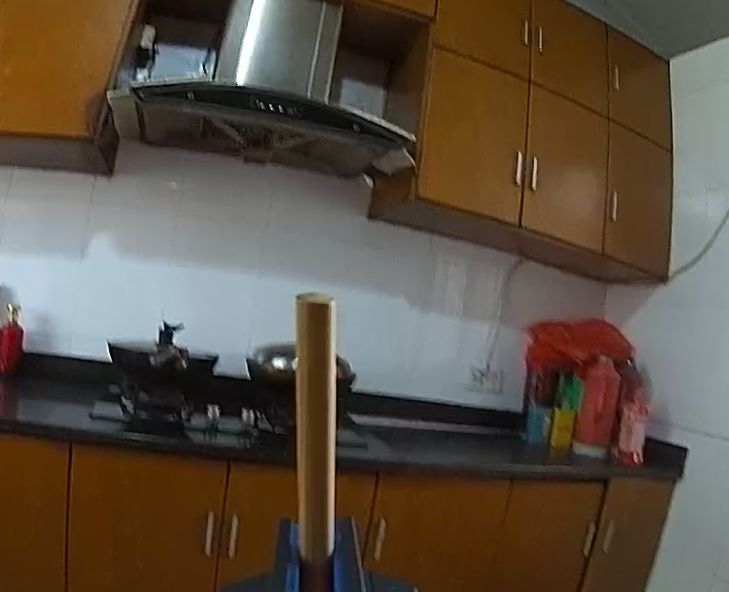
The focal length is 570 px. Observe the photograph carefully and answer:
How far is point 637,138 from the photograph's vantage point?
199.0 centimetres

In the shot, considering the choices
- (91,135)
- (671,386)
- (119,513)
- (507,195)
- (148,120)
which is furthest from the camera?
(671,386)

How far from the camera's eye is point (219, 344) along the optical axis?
5.976 feet

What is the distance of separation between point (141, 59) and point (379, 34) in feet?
2.64

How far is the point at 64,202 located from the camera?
1.68m

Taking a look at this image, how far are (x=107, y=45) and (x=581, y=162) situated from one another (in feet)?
5.13

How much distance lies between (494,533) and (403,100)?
4.623 feet

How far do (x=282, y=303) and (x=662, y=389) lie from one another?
57.21 inches

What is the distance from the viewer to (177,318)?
70.10 inches

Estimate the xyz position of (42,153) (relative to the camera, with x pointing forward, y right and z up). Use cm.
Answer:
(146.4, -93.1, 46.2)

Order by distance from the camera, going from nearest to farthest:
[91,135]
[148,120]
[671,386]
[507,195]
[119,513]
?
1. [119,513]
2. [91,135]
3. [148,120]
4. [507,195]
5. [671,386]

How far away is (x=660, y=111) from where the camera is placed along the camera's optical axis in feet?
6.74

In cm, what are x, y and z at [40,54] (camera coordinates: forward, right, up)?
(132.1, -88.0, 72.9)

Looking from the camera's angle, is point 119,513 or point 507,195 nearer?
point 119,513

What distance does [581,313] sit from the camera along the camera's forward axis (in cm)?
230.8

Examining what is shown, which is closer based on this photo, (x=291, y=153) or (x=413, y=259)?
(x=291, y=153)

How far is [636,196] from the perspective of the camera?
1.97 metres

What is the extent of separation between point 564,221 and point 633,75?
2.615ft

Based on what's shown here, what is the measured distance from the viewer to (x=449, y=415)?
6.777 ft

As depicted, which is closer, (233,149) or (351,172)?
(233,149)

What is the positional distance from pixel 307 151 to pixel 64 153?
74.8 centimetres

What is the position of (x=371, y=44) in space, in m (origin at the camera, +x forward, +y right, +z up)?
(1.933, 0.042, 0.922)

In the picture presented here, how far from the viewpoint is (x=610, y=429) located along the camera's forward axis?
186.4cm
